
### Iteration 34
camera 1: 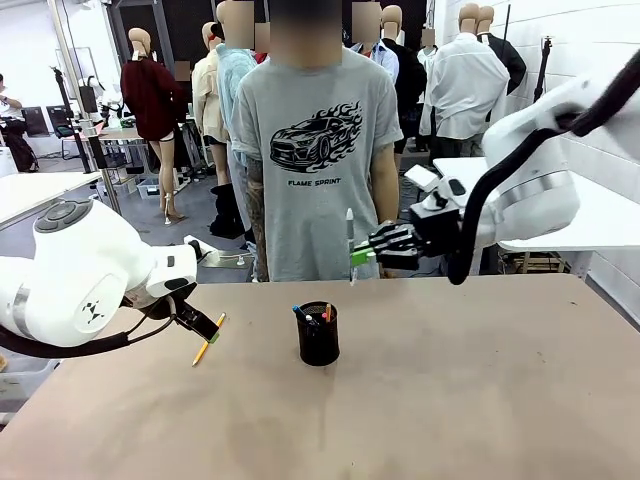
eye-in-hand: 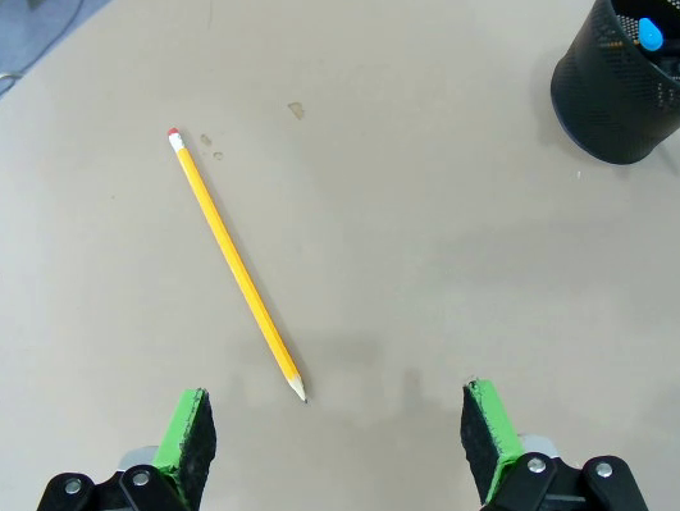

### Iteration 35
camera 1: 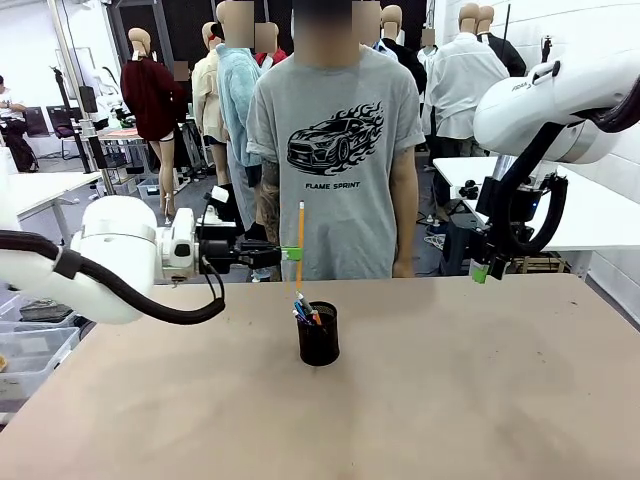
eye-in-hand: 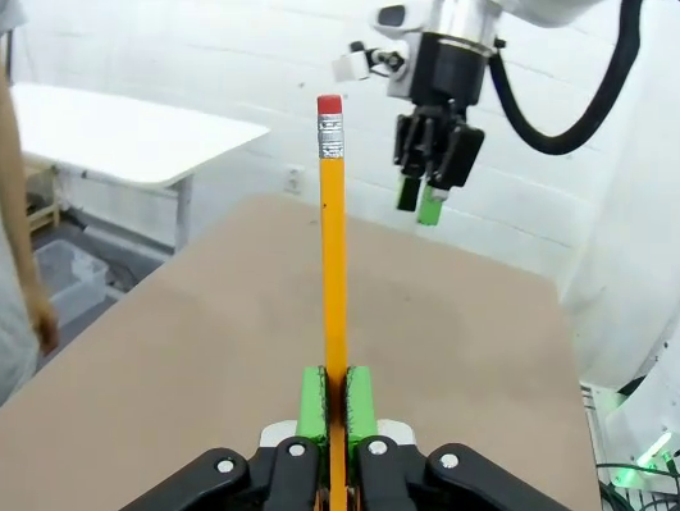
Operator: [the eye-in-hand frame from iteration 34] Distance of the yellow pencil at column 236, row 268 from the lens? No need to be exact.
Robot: Roughly 25 cm
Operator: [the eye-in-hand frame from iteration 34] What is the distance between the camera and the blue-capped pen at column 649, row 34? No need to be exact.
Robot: Roughly 15 cm
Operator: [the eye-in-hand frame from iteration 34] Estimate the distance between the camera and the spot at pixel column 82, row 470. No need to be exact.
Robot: Roughly 25 cm
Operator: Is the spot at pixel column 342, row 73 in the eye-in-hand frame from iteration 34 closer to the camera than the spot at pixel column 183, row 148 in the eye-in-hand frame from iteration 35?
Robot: Yes
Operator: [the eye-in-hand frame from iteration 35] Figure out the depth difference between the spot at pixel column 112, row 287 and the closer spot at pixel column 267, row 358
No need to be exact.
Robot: Roughly 127 cm
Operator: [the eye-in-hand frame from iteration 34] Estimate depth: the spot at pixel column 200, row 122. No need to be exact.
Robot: Roughly 27 cm
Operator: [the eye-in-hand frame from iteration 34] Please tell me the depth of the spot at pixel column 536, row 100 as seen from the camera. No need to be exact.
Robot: Roughly 25 cm
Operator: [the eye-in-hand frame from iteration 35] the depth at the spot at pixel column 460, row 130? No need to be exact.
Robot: Roughly 39 cm
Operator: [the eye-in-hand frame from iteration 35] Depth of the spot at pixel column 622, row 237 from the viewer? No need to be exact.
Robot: Roughly 150 cm
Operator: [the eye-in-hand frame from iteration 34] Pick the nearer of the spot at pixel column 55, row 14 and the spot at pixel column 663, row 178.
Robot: The spot at pixel column 663, row 178
